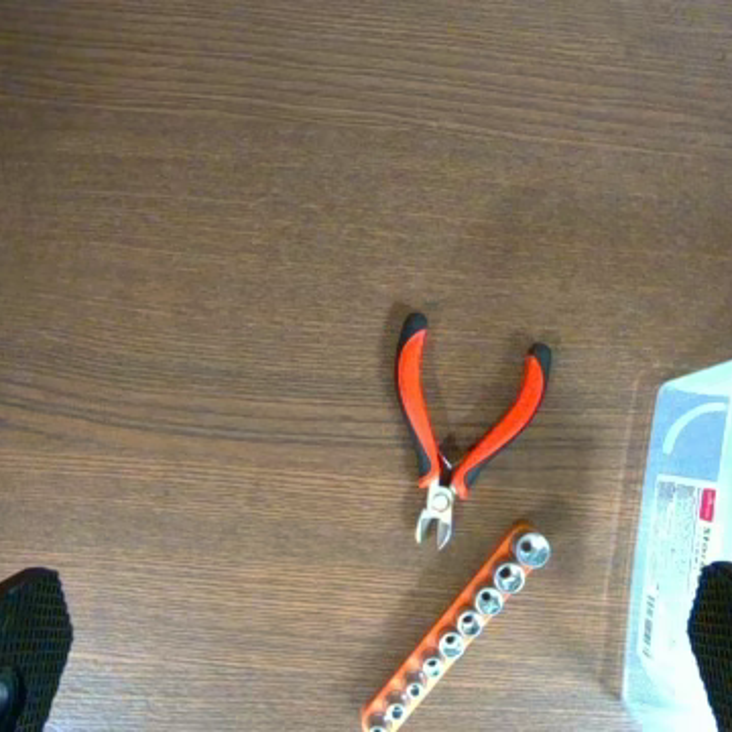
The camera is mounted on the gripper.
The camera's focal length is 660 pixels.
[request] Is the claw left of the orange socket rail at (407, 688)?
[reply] Yes
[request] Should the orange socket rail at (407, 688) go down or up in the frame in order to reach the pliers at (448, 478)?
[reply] Up
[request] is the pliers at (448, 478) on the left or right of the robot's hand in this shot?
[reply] Right
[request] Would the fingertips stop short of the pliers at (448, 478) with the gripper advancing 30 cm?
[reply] No
